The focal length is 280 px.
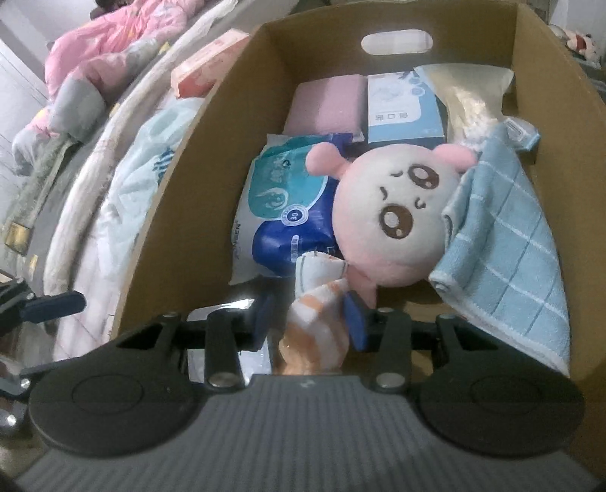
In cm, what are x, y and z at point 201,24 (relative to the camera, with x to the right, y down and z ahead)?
(-31.9, -62.8, 62.5)

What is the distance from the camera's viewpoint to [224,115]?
0.222 metres

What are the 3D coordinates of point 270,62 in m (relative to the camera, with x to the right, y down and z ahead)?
(-0.042, -0.194, 0.273)

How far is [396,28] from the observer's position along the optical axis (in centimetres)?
23.2

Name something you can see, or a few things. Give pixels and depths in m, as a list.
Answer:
- cardboard box (182, 212): 0.189 m
- blue checked towel (508, 242): 0.152 m
- pink plush doll (394, 212): 0.161 m
- orange-and-white striped cloth (314, 322): 0.125 m

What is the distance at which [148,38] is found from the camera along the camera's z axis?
66.0 centimetres

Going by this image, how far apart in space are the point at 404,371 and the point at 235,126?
23.6 cm

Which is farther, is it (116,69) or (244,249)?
(116,69)

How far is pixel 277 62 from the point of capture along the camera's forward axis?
0.933 feet

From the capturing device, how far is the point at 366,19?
0.233 m

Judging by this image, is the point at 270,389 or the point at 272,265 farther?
the point at 272,265

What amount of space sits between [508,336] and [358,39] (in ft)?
1.031

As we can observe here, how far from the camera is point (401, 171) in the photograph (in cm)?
16.6

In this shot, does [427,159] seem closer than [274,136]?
Yes

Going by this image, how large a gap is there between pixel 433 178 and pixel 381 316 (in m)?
0.111

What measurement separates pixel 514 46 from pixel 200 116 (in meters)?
0.326

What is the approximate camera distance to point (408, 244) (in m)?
0.158

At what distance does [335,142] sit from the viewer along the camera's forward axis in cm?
24.4
